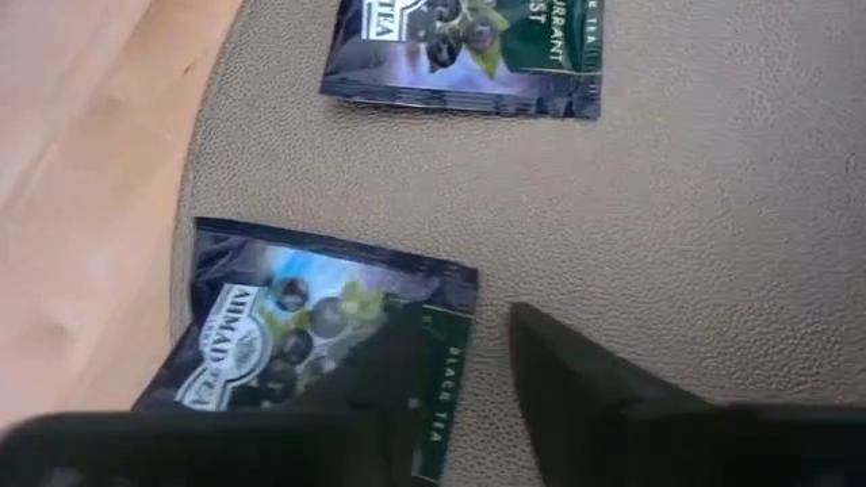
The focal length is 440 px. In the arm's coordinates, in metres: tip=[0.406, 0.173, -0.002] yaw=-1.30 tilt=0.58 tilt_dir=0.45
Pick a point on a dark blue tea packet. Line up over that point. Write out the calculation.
Dark blue tea packet: at (305, 332)
Going straight down, the gripper lands at: (471, 321)
Error right in the picture ~ -0.040 m
Error up in the picture ~ -0.003 m
Picture right, in the arm's axes = (cos(yaw), sin(yaw)) = (cos(-1.30), sin(-1.30)) = (0.267, -0.964)
Picture up, in the arm's axes = (-sin(yaw), cos(yaw)) = (0.964, 0.267)
Move = error right * picture right + error up * picture up = -0.040 * (0.267, -0.964) + (-0.003) * (0.964, 0.267) = (-0.014, 0.038) m
Target = tip + move = (0.406, 0.173) + (-0.014, 0.038) = (0.392, 0.211) m
Length of the move = sqrt((-0.014)**2 + 0.038**2) = 0.040 m
Lined up already (within 0.02 m)? 0.040 >= 0.02, so no
